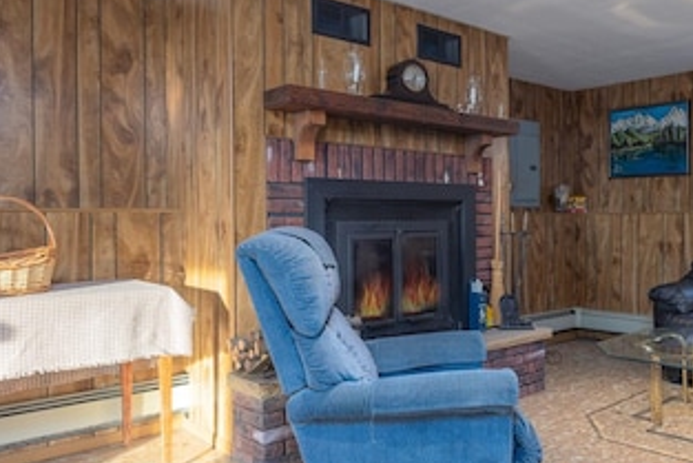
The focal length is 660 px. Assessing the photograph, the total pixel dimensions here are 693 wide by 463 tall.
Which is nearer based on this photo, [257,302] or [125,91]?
[257,302]

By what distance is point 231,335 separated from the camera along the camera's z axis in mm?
3373

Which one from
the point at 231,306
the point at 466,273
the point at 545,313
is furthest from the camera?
the point at 545,313

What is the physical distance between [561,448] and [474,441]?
3.68ft

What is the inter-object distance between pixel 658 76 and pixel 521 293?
7.43 ft

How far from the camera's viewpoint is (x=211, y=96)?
347 centimetres

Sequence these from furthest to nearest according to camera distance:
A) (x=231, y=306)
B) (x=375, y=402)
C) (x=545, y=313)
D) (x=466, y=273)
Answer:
1. (x=545, y=313)
2. (x=466, y=273)
3. (x=231, y=306)
4. (x=375, y=402)

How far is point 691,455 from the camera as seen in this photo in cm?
274

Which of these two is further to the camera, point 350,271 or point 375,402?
point 350,271

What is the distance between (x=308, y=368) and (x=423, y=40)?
2488 mm

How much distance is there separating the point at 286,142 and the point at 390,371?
1.38 m

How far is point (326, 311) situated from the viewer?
2.17 m

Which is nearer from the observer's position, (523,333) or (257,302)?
(257,302)

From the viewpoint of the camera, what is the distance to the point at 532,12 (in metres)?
3.88

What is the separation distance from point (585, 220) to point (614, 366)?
1860 mm

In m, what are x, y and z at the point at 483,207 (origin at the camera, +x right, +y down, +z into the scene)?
(0.93, -0.16, 4.30)

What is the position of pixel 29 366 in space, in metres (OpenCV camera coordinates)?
(-1.15, 0.51, 2.81)

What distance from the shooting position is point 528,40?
14.8 feet

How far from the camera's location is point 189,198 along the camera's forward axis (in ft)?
12.1

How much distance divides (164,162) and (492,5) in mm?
2069

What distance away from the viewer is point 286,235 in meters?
2.30

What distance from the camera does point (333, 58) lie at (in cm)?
363

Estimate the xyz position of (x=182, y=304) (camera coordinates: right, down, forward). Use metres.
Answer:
(-0.69, 0.32, 3.13)
